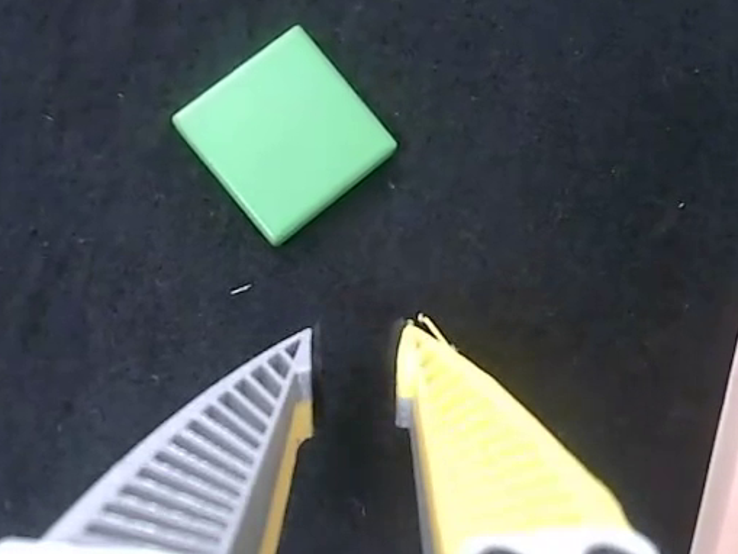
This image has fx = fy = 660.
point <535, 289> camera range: 15.1 centimeters
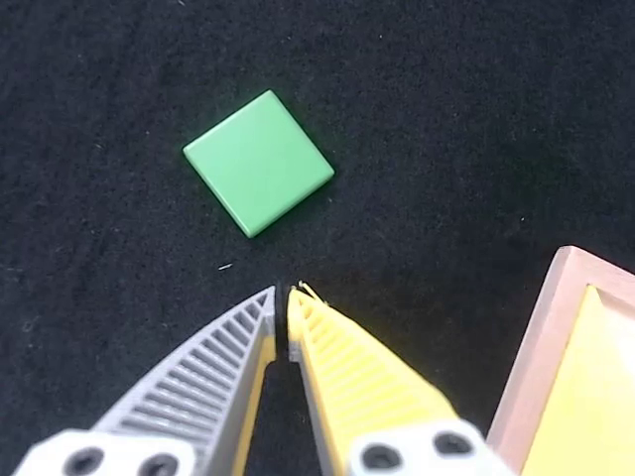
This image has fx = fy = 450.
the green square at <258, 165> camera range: 14.4 centimeters
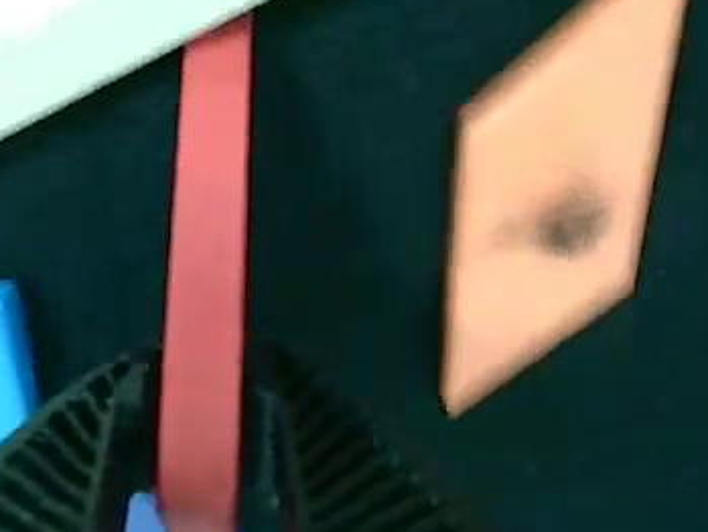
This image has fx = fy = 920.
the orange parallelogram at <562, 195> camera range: 14.4 centimeters
